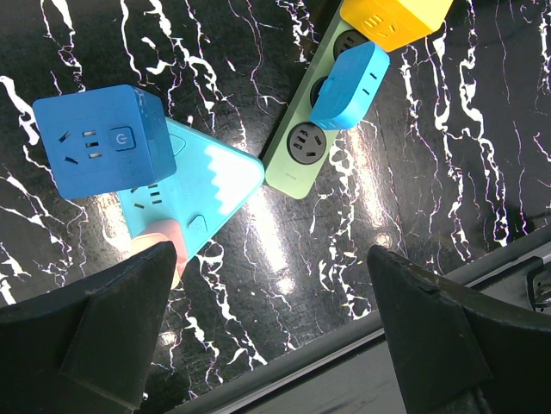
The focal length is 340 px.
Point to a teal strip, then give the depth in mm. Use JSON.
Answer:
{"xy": [216, 185], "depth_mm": 265}

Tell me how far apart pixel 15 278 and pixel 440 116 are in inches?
17.08

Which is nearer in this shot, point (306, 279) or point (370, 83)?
point (370, 83)

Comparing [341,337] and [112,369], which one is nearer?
[112,369]

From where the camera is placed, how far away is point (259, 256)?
13.05 inches

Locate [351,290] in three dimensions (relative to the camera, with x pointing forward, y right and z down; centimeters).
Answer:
(36.9, 8.2, 8.8)

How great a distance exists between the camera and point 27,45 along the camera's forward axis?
0.824 ft

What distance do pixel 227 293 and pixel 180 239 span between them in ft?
0.315

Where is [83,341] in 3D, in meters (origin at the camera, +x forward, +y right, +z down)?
(0.078, -0.045, 0.031)

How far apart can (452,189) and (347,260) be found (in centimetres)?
15.1

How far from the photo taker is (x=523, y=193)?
0.417 meters

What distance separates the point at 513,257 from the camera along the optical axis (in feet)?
1.451

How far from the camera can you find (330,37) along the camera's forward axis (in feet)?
0.954

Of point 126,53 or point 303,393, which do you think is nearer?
point 126,53

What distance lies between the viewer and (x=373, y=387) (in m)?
0.396

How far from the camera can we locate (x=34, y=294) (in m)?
0.280

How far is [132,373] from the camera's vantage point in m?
0.105

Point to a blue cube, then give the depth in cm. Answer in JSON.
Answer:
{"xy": [99, 142], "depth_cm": 19.4}

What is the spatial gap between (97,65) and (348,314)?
33.8 centimetres
